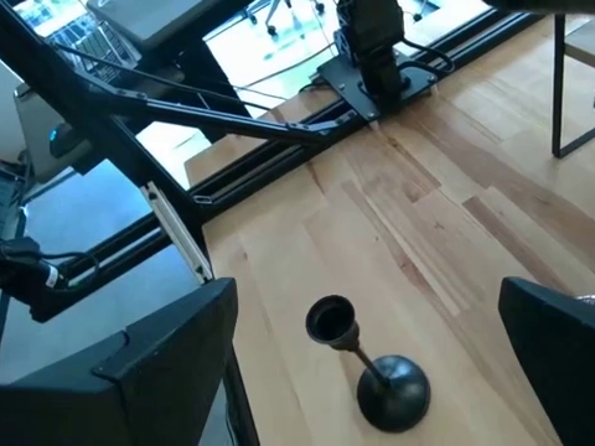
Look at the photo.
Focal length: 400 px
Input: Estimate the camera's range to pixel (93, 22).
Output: about 107.2 centimeters
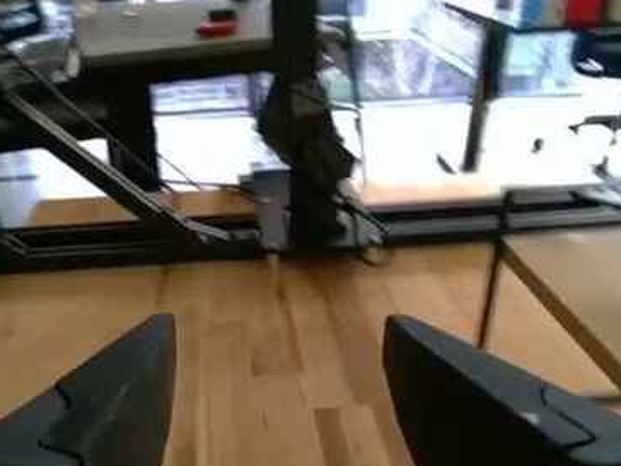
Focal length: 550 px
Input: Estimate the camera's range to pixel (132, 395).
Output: about 7.1 centimeters
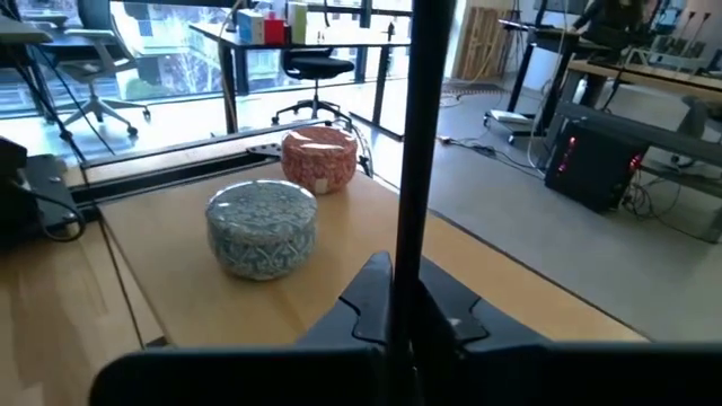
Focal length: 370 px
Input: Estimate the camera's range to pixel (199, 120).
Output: about 299.4 centimeters
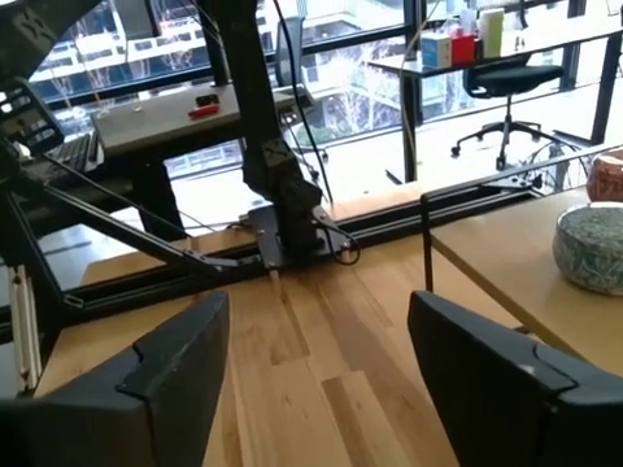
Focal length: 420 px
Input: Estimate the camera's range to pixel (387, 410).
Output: about 38.7 centimeters
